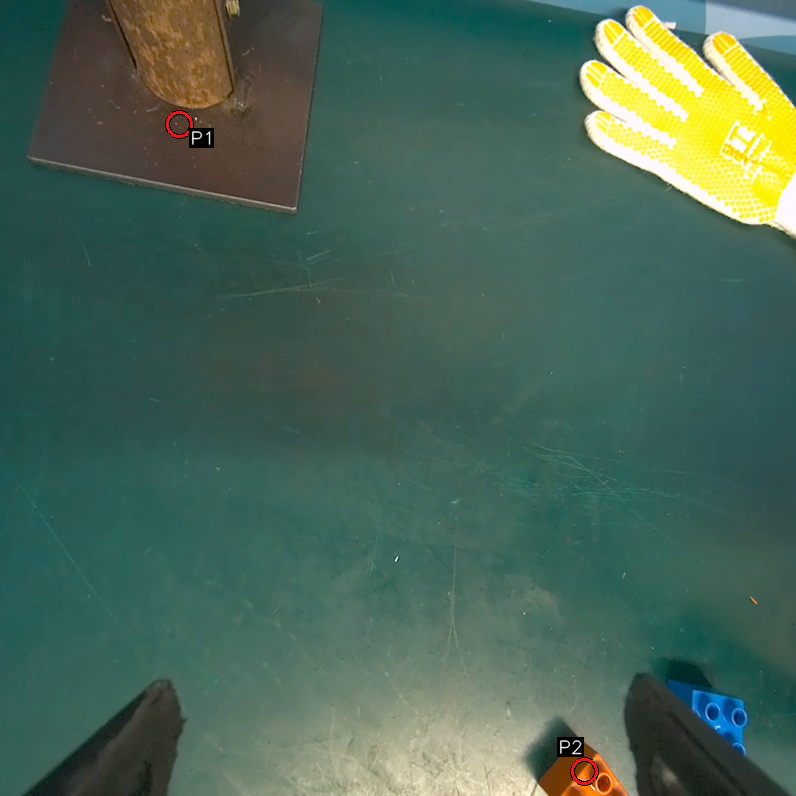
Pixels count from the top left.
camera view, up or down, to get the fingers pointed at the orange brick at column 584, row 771 Down.
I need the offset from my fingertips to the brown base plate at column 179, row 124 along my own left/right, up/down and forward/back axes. Left: 5.2 inches, up: 4.5 inches and forward: 9.8 inches.
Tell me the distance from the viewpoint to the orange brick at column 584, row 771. Around 8.6 inches.
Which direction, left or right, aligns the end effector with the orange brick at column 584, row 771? Right.
